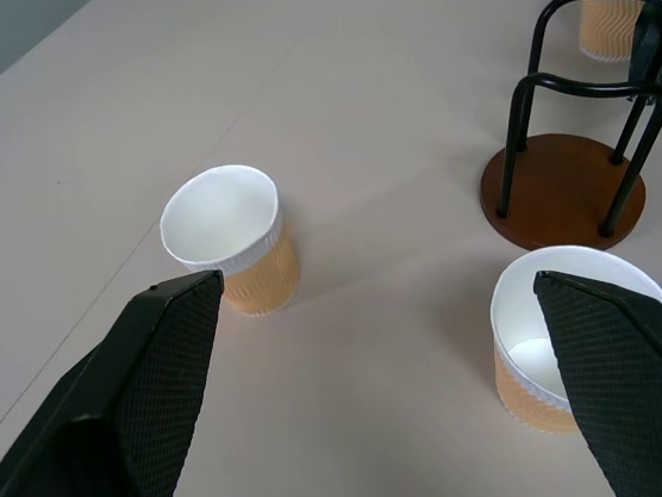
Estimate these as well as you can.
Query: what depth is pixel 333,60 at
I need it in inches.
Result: about 18.9 in
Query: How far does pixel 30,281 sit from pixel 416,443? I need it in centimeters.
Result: about 35.6 cm
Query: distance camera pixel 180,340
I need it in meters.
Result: about 0.078 m
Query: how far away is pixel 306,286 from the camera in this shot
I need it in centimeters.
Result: about 33.9 cm
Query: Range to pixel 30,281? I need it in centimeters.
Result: about 41.0 cm
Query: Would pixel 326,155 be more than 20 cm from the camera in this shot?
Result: yes
